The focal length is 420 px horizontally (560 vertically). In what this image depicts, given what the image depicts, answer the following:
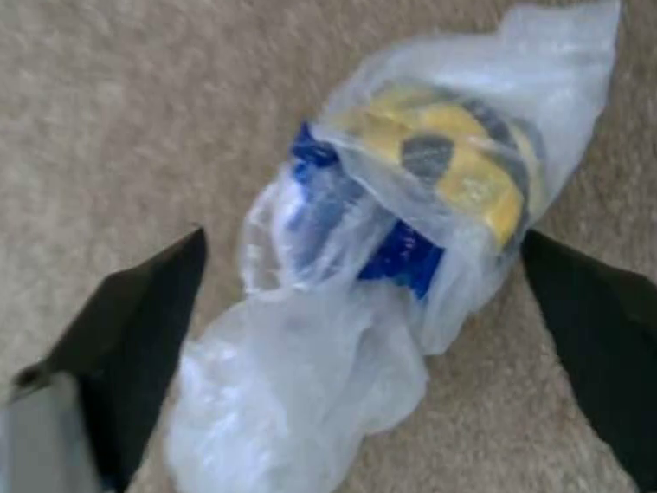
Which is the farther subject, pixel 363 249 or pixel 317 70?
pixel 317 70

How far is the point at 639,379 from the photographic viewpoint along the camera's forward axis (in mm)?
81

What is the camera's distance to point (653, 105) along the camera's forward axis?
12.9cm

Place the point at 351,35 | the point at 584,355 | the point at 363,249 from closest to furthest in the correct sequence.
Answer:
the point at 584,355
the point at 363,249
the point at 351,35

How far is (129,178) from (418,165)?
5.69 inches

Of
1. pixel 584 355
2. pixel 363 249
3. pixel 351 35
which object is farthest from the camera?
pixel 351 35

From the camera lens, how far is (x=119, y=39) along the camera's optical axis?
0.190 m

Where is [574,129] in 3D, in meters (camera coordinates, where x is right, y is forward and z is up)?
(0.066, 0.110, 0.024)

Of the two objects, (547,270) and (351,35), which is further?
(351,35)

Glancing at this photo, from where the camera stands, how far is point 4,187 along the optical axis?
21.9cm

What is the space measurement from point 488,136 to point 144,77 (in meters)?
0.152

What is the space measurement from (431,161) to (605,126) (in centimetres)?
7.0

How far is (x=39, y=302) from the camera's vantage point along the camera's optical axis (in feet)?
0.711

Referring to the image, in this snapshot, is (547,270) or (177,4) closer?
(547,270)

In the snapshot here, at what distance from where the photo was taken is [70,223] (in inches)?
8.12

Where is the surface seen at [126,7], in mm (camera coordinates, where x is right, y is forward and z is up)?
(-92, 187, 82)

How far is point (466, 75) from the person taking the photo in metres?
0.114

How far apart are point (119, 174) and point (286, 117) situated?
8.7 cm

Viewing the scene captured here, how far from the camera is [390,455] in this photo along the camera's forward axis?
16.3cm

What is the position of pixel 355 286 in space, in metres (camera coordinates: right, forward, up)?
(0.008, 0.121, -0.009)

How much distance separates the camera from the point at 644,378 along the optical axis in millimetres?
80

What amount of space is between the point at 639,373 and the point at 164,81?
0.185m

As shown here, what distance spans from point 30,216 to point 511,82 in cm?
23.1
